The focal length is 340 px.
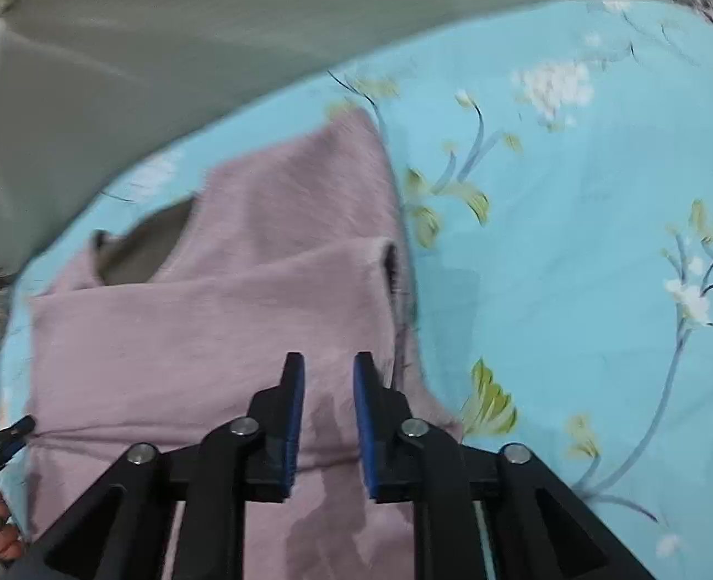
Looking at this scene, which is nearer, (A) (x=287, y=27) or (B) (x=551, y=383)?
(B) (x=551, y=383)

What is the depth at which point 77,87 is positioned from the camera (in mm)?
228

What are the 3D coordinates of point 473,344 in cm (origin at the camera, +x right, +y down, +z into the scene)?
(5.4, 2.5, 15.0)

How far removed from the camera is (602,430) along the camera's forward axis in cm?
10.7

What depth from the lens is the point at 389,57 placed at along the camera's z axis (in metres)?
0.270

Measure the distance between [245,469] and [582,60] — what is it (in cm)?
33.8

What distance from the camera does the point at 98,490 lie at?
0.048 meters

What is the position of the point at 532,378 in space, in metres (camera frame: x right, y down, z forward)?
(0.077, 0.039, 0.131)

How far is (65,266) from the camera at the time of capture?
0.308 metres

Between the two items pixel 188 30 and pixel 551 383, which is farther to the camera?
pixel 188 30

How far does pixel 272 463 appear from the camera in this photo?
2.70 inches

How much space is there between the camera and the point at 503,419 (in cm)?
12.9

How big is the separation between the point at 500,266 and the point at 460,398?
67mm

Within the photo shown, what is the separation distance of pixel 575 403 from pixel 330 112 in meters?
0.270

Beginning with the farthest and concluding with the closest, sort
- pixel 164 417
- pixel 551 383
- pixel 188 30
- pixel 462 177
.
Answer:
pixel 188 30
pixel 462 177
pixel 164 417
pixel 551 383

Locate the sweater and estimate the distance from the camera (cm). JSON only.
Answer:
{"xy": [198, 354], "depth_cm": 17.3}

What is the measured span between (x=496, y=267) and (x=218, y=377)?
150 millimetres

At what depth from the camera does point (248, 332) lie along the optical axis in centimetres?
16.9
